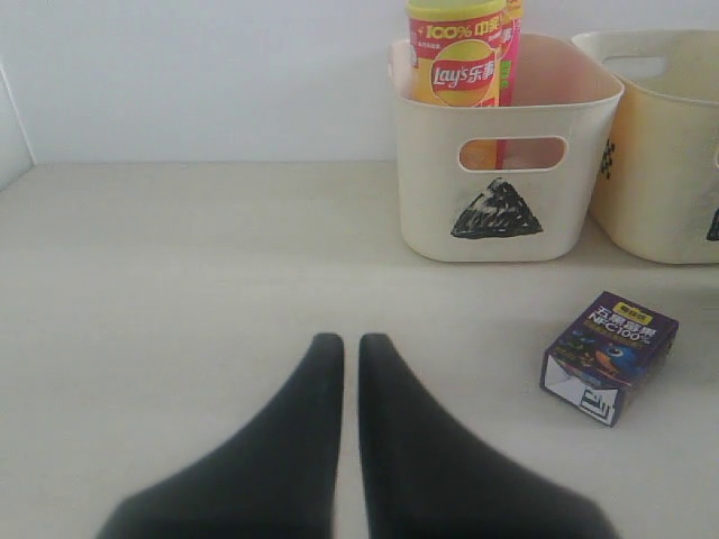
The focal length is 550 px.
From pixel (396,373), how far is pixel (470,158), in cm? Reply in plain English. Answer: The segment joining pixel (396,373) and pixel (470,158) has a length of 36.7 cm.
At what distance from the camera does pixel (680,155) appear, in cm? Reply in plain English. Answer: The distance between the camera and pixel (680,155) comes out to 41.6 cm.
Estimate the depth separation of pixel (470,158) relative to pixel (396,373). Answer in cm. Reply in plain English. Answer: The front-to-back separation from pixel (396,373) back to pixel (470,158) is 34.6 cm.
Compare the depth of pixel (593,100) and pixel (151,45). Which is farther? Reply in plain English. Answer: Of pixel (593,100) and pixel (151,45), the one farther from the camera is pixel (151,45).
I'd like the distance from the camera to pixel (636,139). Answer in cm. Reply in plain English. Answer: Looking through the camera, pixel (636,139) is about 44.0 cm away.
camera to pixel (619,177) distance pls
Answer in cm. Reply in plain English. Answer: The range from the camera to pixel (619,177) is 47.2 cm.
